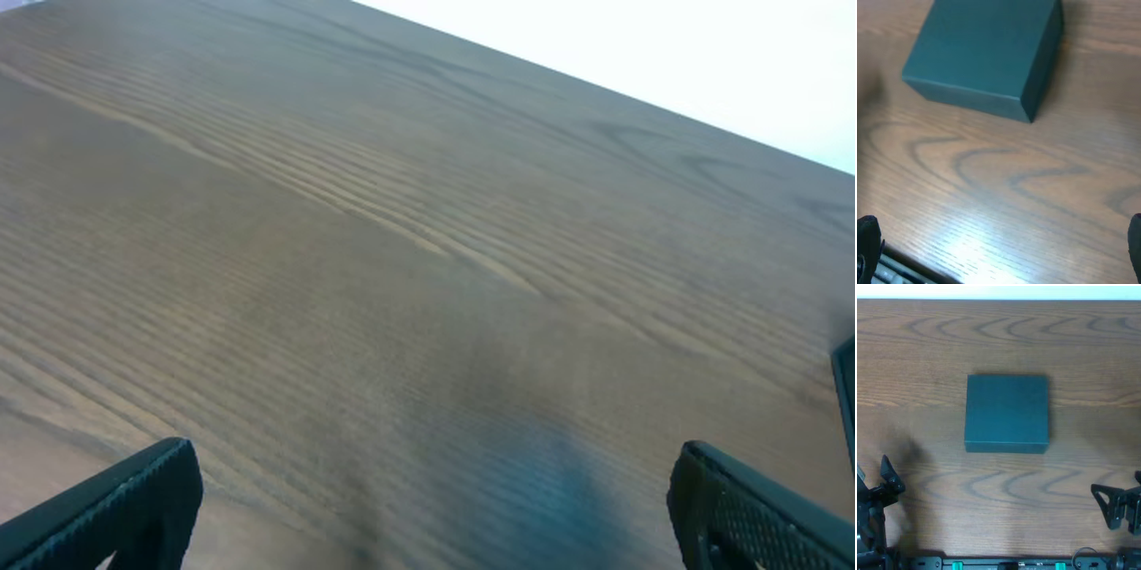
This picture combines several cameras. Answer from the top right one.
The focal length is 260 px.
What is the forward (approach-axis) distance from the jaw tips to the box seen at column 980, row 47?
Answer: 30.2 cm
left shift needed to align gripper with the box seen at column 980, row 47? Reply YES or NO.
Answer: YES
